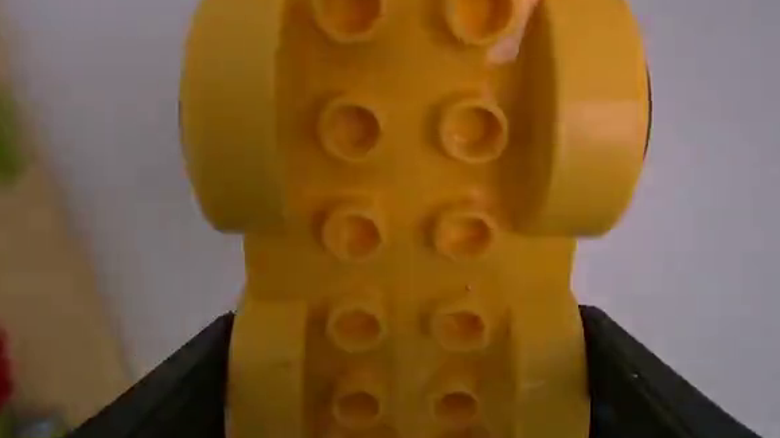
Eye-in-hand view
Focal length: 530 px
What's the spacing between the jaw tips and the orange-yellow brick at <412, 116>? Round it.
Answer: Roughly 5 cm
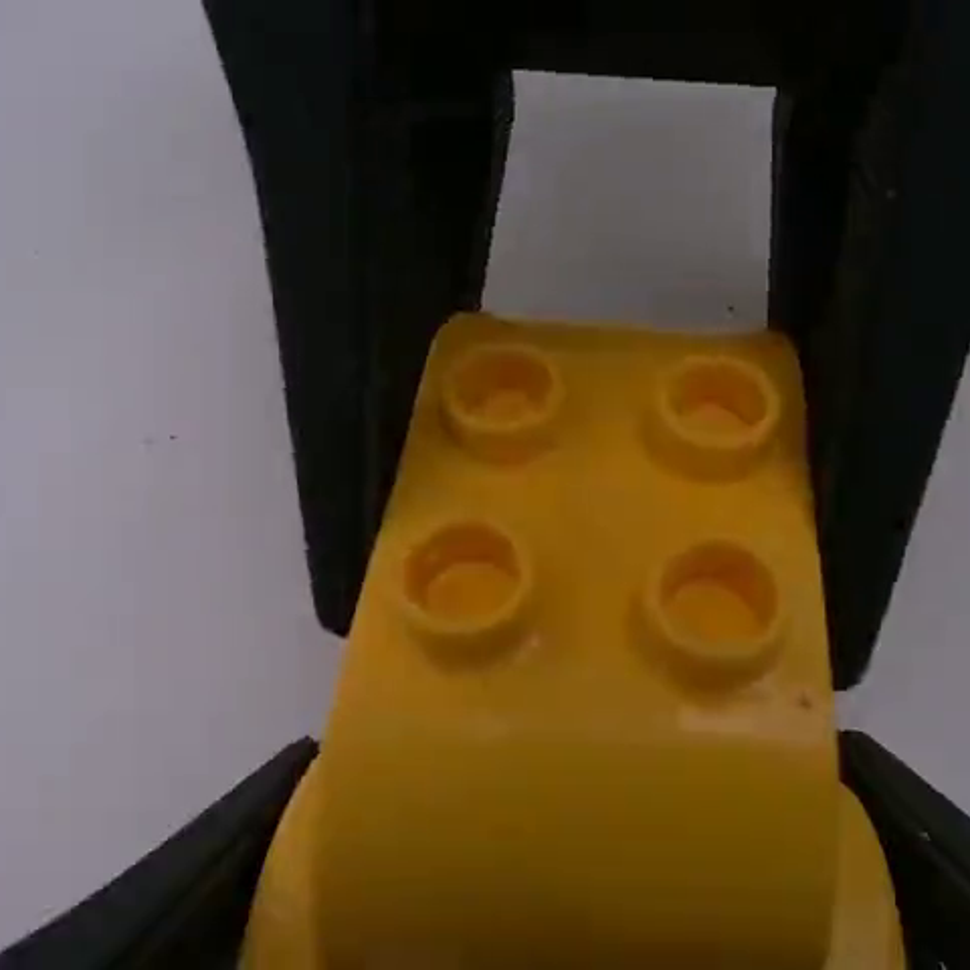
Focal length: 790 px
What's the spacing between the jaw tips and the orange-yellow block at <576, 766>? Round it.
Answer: Roughly 4 cm
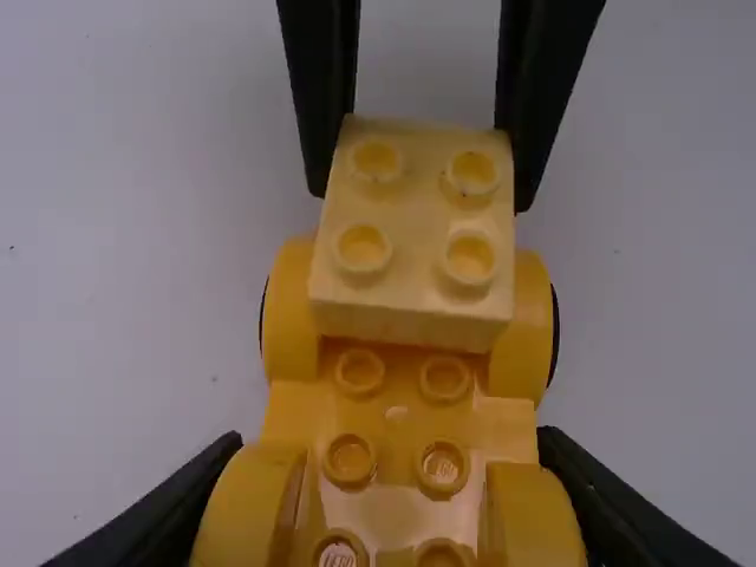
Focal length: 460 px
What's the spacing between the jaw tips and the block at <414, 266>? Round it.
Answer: Roughly 4 cm
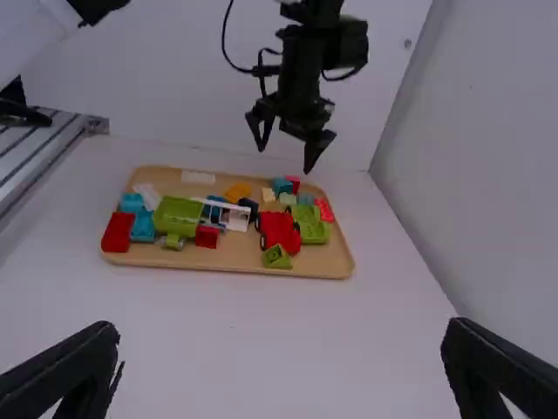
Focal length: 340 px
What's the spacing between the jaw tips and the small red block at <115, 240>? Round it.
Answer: Roughly 43 cm
